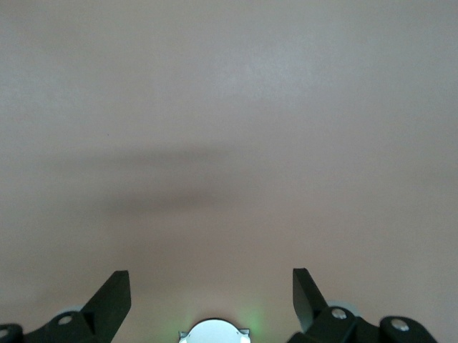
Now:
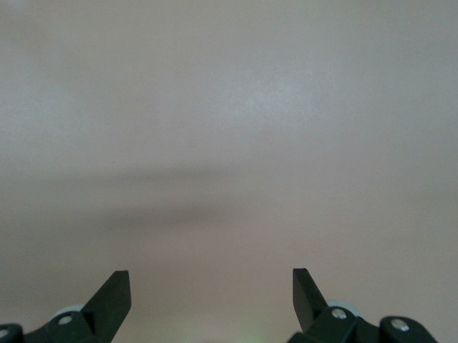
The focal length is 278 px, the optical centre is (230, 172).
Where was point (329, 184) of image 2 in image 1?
[329, 155]
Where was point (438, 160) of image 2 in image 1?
[442, 128]
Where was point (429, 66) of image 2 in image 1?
[439, 27]
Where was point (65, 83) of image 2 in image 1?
[53, 52]
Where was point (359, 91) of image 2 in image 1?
[362, 55]
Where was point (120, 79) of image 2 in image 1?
[111, 47]
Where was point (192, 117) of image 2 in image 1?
[188, 86]
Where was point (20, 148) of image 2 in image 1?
[11, 121]
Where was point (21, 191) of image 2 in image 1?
[16, 166]
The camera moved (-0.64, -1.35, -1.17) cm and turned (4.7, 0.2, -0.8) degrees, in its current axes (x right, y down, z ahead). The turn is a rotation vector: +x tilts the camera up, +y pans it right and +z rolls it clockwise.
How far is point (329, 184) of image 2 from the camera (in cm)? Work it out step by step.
Match in image 1: (329, 155)
Lens distortion: small
With the camera's turn undone = (329, 155) rotated by (-4.7, -0.2, 0.8) degrees = (328, 179)
Shift in y = 179 − 184 = -5 px, too small to triangulate
Depth by eye ≈ 63.1 cm
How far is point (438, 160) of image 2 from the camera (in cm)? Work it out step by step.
Match in image 1: (442, 128)
Lens distortion: small
With the camera's turn undone = (442, 128) rotated by (-4.7, -0.2, 0.8) degrees = (439, 154)
Shift in y = 154 − 160 = -6 px, too small to triangulate
Depth by eye ≈ 62.6 cm
